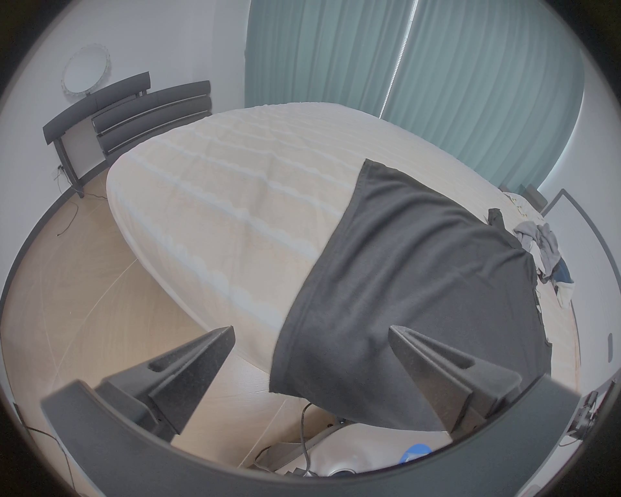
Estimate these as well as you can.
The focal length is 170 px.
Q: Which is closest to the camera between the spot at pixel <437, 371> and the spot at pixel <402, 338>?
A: the spot at pixel <437, 371>
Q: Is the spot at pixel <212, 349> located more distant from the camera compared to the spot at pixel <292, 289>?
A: no
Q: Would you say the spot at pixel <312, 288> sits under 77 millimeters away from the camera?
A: no
